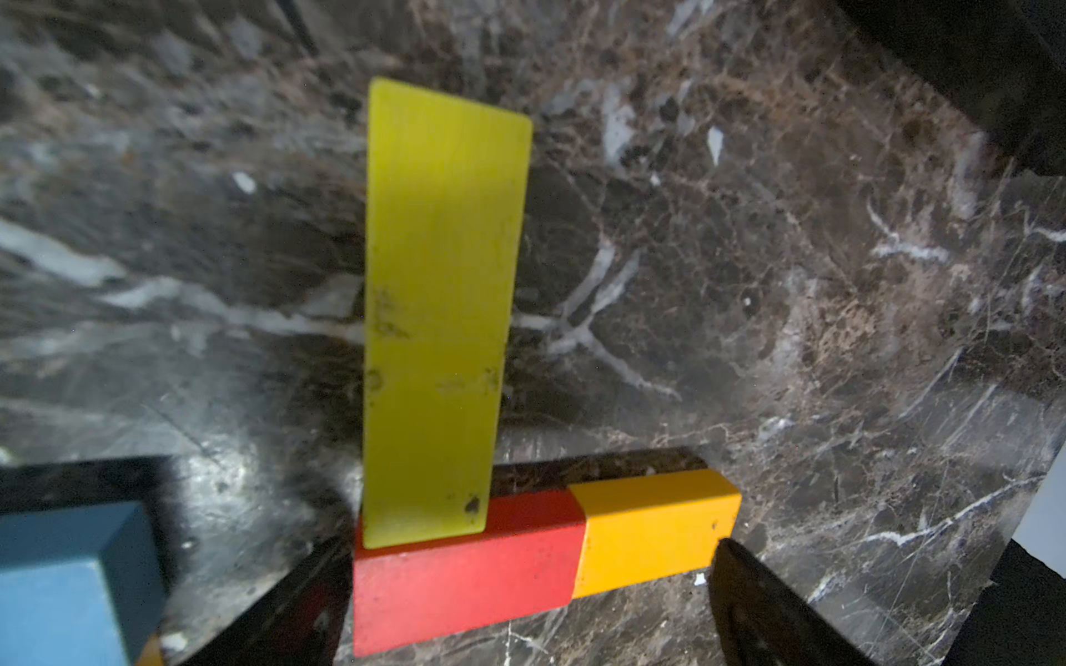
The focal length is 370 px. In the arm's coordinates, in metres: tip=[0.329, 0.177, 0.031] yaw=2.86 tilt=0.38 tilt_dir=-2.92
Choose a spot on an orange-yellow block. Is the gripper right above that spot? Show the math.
Orange-yellow block: at (652, 531)
Spot straight below the gripper: (521, 530)
Gap right in the image ≈ 0.044 m
Gap up in the image ≈ -0.013 m
Image right, in the arm's axes = (cos(yaw), sin(yaw)) = (cos(2.86), sin(2.86)) = (-0.961, 0.278)
Image up, in the arm's axes = (-sin(yaw), cos(yaw)) = (-0.278, -0.961)
Move = gap right × image right + gap up × image up = 0.044 × (-0.961, 0.278) + (-0.013) × (-0.278, -0.961) = (-0.039, 0.025) m
Target = tip + move = (0.329, 0.177) + (-0.039, 0.025) = (0.290, 0.202) m
Distance to move = √((-0.039)² + 0.025²) = 0.046 m
Lined up (within 0.02 m)? 0.046 ≥ 0.02, so no
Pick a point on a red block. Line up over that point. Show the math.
Red block: at (462, 570)
Spot straight below the gripper: (521, 530)
Gap right in the image ≈ -0.016 m
Gap up in the image ≈ -0.007 m
Image right, in the arm's axes = (cos(yaw), sin(yaw)) = (cos(2.86), sin(2.86)) = (-0.961, 0.278)
Image up, in the arm's axes = (-sin(yaw), cos(yaw)) = (-0.278, -0.961)
Move = gap right × image right + gap up × image up = -0.016 × (-0.961, 0.278) + (-0.007) × (-0.278, -0.961) = (0.017, 0.002) m
Target = tip + move = (0.329, 0.177) + (0.017, 0.002) = (0.346, 0.179) m
Distance to move = √(0.017² + 0.002²) = 0.017 m
Lined up before moving (within 0.02 m)? 0.017 < 0.02, so yes
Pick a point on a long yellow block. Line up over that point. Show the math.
Long yellow block: at (438, 299)
Spot straight below the gripper: (521, 530)
Gap right in the image ≈ -0.019 m
Gap up in the image ≈ 0.061 m
Image right, in the arm's axes = (cos(yaw), sin(yaw)) = (cos(2.86), sin(2.86)) = (-0.961, 0.278)
Image up, in the arm's axes = (-sin(yaw), cos(yaw)) = (-0.278, -0.961)
Move = gap right × image right + gap up × image up = -0.019 × (-0.961, 0.278) + 0.061 × (-0.278, -0.961) = (0.001, -0.064) m
Target = tip + move = (0.329, 0.177) + (0.001, -0.064) = (0.330, 0.113) m
Distance to move = √(0.001² + (-0.064)²) = 0.064 m
Lined up before moving (within 0.02 m)? 0.064 ≥ 0.02, so no
